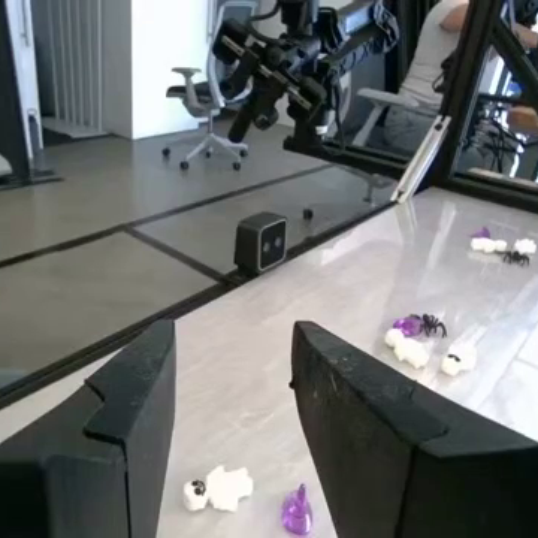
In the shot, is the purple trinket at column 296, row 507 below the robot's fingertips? yes
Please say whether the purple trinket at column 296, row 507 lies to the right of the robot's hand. yes
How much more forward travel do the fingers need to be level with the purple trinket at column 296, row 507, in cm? 8.3 cm
